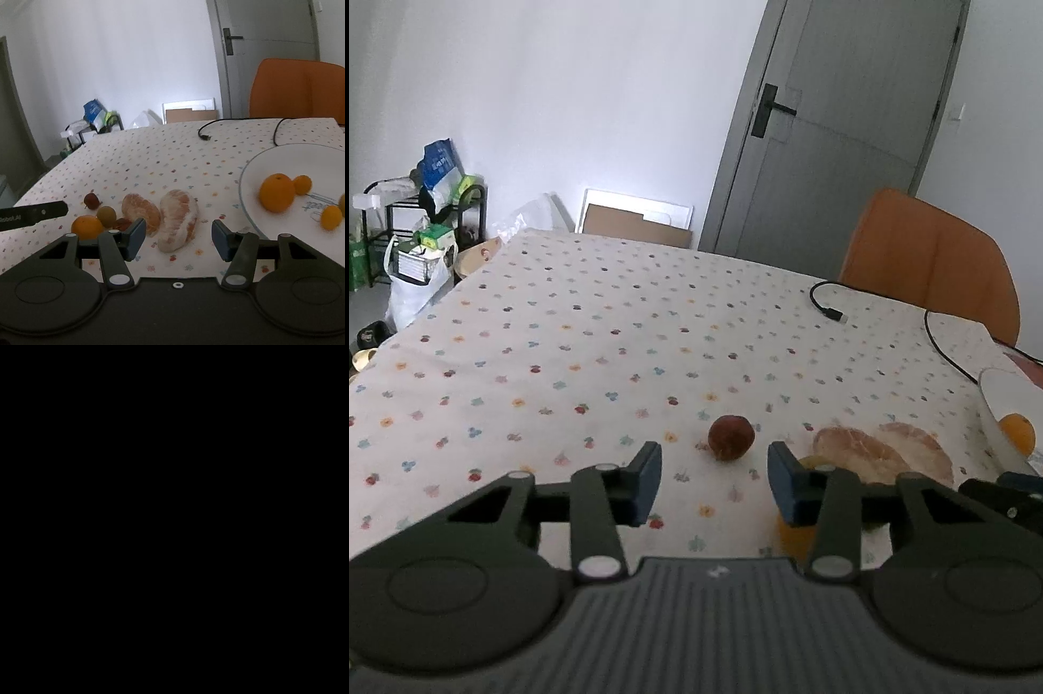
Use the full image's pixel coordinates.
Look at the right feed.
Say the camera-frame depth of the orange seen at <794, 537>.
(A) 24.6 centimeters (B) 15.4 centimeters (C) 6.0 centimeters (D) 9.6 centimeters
(B)
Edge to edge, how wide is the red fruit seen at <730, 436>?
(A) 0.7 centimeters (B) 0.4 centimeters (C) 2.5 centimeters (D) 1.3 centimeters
(C)
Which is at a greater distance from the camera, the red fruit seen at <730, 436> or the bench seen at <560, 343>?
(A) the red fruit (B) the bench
(B)
